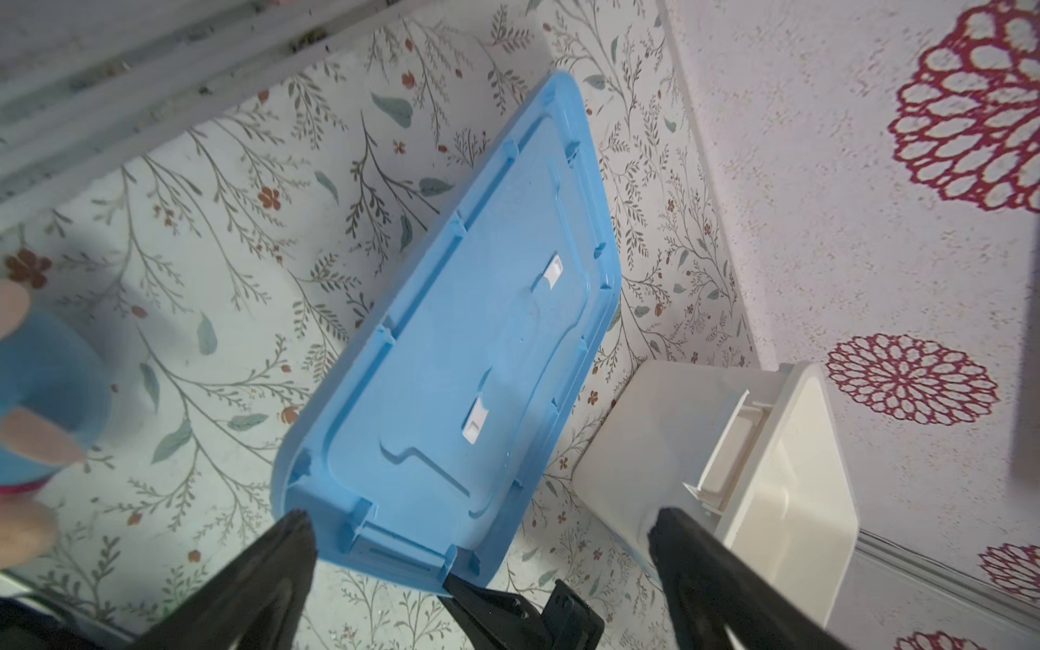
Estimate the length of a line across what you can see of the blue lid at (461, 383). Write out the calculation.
Physical span ≈ 29.7 cm
Edge pixels: (352, 568), (597, 157)
Span in the image = √((597 − 352)² + (568 − 157)²) = 478 px
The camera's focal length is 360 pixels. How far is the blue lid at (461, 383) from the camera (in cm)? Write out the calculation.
Distance = focal length × physical span ÷ span in the image = 360 × 29.7 ÷ 478 = 22.4 cm
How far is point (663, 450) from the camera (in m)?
0.35
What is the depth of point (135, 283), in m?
0.22
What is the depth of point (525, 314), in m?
0.27
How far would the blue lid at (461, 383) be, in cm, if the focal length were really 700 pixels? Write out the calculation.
Distance = focal length × physical span ÷ span in the image = 700 × 29.7 ÷ 478 = 43.5 cm
